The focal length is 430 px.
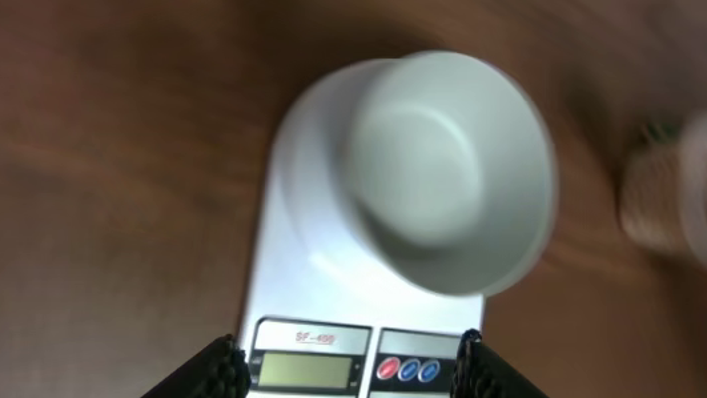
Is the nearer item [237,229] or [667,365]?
[237,229]

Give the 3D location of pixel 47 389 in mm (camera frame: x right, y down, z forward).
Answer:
(-147, 92, 203)

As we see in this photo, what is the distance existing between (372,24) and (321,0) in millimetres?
37

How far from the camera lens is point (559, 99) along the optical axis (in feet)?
1.181

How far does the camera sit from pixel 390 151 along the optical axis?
243mm

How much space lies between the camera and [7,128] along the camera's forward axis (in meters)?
0.207

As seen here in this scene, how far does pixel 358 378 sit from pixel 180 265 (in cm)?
11.9

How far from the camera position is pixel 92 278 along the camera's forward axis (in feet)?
0.704

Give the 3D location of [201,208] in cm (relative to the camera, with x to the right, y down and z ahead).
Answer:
(-8.4, 0.5, 23.9)

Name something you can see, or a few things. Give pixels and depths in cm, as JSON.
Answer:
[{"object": "scale", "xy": [322, 240], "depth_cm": 22.6}]

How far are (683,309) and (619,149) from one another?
0.551ft

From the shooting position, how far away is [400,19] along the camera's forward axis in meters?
0.303

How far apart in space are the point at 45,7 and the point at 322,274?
0.196 m

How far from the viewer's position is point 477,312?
0.917 ft

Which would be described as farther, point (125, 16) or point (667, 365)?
point (667, 365)

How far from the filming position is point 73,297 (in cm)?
21.0

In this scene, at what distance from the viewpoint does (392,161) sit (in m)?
0.244

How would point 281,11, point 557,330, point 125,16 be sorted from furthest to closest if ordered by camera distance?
point 557,330 → point 281,11 → point 125,16
